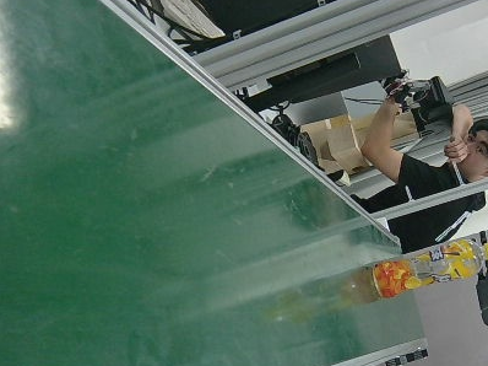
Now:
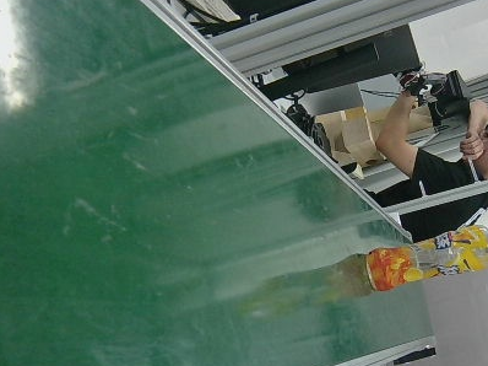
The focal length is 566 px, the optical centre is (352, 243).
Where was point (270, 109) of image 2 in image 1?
[256, 122]
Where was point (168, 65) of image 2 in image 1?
[158, 86]
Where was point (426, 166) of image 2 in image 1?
[411, 171]
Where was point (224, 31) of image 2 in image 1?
[209, 47]
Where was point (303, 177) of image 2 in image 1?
[292, 186]
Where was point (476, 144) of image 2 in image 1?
[460, 147]
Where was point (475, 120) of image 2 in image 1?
[458, 125]
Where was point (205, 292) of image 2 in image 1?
[200, 299]
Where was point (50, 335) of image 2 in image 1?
[62, 340]
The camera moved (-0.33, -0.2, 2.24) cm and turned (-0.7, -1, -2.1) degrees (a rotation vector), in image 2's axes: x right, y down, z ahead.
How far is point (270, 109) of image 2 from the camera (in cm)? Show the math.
Same point in image 1: (256, 122)
Lens distortion: small
Without the rotation = (256, 122) rotated by (0.7, 1, 2.1) degrees = (271, 112)
Disparity in y = 112 - 109 = 3 px, too small to triangulate
Depth by eye ≈ 56.2 cm
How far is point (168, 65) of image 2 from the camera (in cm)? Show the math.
Same point in image 1: (158, 86)
Lens distortion: small
Without the rotation = (158, 86) rotated by (0.7, 1, 2.1) degrees = (174, 73)
Disparity in y = 73 - 65 = 8 px, too small to triangulate
Depth by eye ≈ 35.7 cm
